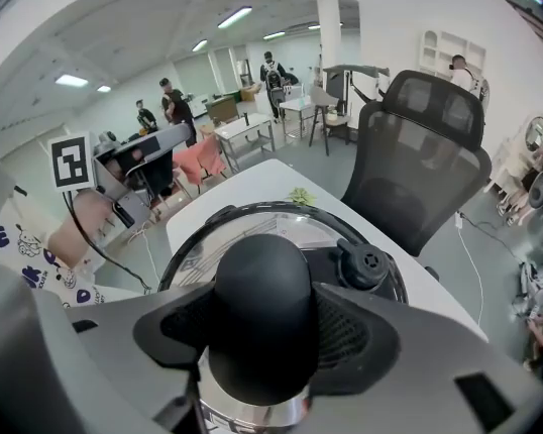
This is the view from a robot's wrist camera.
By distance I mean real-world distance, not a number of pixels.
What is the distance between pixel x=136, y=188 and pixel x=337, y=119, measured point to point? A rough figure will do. 208 cm.
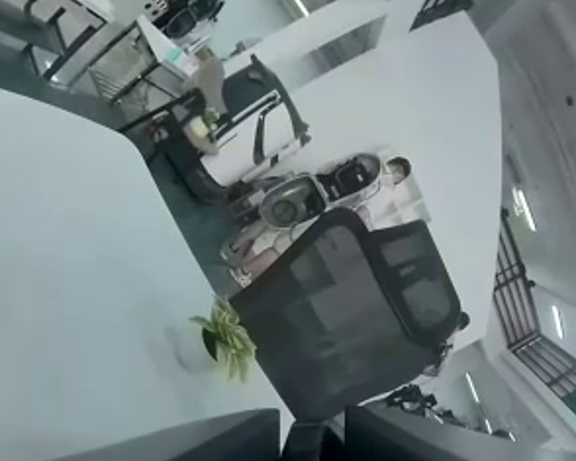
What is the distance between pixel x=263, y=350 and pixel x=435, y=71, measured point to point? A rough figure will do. 375 cm.
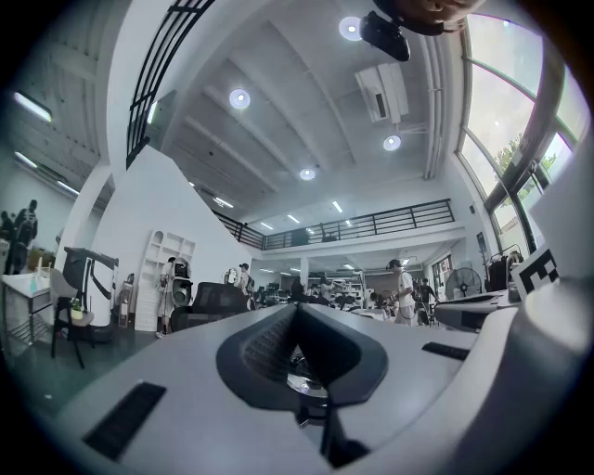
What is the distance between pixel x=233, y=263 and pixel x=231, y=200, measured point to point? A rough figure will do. 500 cm.
